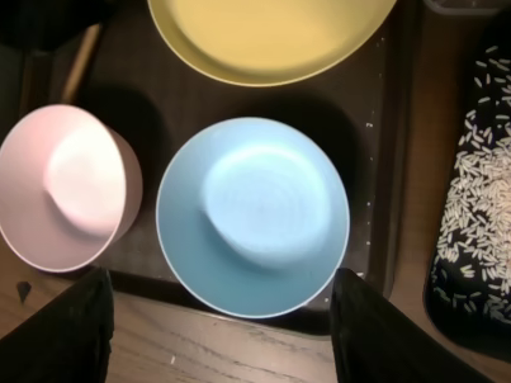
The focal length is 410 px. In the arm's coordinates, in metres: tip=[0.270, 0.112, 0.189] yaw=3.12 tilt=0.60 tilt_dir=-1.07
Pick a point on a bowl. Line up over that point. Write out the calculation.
Bowl: pixel (252, 213)
Spot straight below the gripper: (312, 229)
Error right in the image ~ -0.041 m
Error up in the image ~ 0.009 m
Image right, in the arm's axes = (cos(yaw), sin(yaw)) = (cos(3.12), sin(3.12)) = (-1.000, 0.022)
Image up, in the arm's axes = (-sin(yaw), cos(yaw)) = (-0.022, -1.000)
Move = error right * image right + error up * image up = -0.041 * (-1.000, 0.022) + 0.009 * (-0.022, -1.000) = (0.041, -0.010) m
New position = tip + move = (0.270, 0.112) + (0.041, -0.010) = (0.311, 0.102) m
Distance to move = sqrt(0.041**2 + (-0.010)**2) = 0.042 m
Lined up before moving (within 0.02 m)? 0.042 >= 0.02, so no
